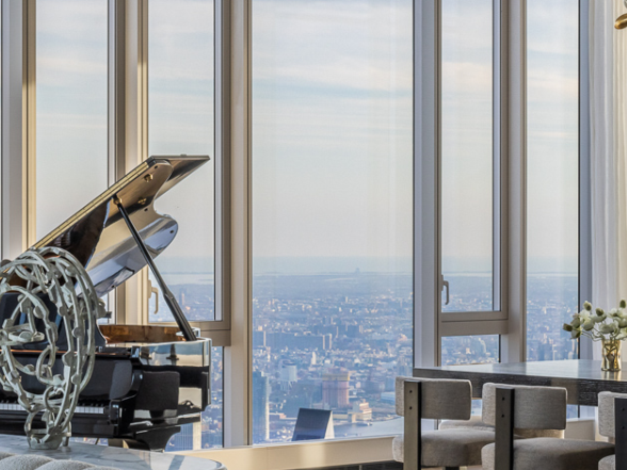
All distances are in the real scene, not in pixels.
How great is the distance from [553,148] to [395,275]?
5.36 feet

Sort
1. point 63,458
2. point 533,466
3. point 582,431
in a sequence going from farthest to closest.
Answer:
point 582,431 → point 533,466 → point 63,458

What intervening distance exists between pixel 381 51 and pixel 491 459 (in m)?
3.98

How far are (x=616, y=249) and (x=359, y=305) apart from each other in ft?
6.88

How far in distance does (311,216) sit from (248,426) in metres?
1.47

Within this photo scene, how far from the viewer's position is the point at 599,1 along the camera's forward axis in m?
11.4

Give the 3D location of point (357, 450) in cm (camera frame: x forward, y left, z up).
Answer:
(1050, -30, -148)

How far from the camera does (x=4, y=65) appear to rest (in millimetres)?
9412

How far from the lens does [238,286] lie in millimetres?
10121

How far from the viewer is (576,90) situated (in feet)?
37.5

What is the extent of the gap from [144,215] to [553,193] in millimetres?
4181

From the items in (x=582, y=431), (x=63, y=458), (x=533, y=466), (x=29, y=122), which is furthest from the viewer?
(x=582, y=431)

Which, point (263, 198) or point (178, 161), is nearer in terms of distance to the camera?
point (178, 161)

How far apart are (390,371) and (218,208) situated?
174cm

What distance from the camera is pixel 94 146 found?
382 inches

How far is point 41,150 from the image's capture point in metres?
9.53

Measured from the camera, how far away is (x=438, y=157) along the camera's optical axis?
10.8 m

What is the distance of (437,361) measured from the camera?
10889mm

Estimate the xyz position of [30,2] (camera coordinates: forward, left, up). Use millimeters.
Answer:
(9414, 1668, 1375)

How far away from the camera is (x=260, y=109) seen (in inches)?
403

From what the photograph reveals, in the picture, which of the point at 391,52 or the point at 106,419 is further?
the point at 391,52

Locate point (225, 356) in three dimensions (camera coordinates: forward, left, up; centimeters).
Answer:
(1017, 57, -80)

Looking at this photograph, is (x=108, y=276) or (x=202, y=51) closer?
(x=108, y=276)
